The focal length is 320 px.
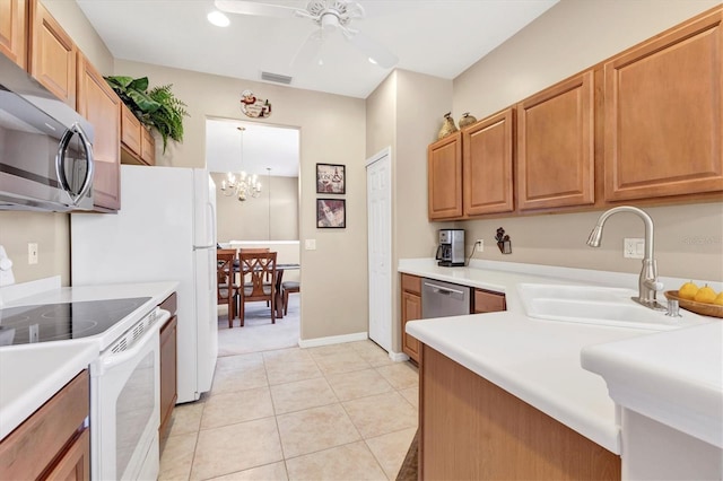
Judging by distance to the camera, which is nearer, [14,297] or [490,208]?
[14,297]

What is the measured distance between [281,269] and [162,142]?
2352 millimetres

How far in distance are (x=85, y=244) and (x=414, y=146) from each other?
8.93ft

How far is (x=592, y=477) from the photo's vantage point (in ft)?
1.81

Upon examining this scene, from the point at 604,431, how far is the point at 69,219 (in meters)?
2.87

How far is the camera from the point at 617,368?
1.17 feet

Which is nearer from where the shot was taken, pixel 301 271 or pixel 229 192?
pixel 301 271

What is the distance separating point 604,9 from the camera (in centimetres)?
198

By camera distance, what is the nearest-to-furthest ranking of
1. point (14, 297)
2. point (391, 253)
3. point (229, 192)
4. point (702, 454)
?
1. point (702, 454)
2. point (14, 297)
3. point (391, 253)
4. point (229, 192)

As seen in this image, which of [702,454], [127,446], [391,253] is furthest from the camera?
[391,253]

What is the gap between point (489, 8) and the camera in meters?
2.31

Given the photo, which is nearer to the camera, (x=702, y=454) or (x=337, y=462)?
(x=702, y=454)

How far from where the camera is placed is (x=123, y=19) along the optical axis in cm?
238

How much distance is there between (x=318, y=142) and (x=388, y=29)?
1359 mm

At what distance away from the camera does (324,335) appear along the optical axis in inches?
138

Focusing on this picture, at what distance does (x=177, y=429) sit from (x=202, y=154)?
2298mm

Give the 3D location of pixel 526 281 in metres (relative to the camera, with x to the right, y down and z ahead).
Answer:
(1.07, 0.27, 2.05)

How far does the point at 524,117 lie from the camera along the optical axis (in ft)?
7.10

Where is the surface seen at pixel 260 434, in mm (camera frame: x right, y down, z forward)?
(-618, 1184, 1944)

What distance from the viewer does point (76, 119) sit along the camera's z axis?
1401 millimetres

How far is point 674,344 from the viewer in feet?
1.25

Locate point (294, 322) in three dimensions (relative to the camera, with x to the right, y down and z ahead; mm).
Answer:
(-943, 1149, 4461)

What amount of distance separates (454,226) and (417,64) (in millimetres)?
1602
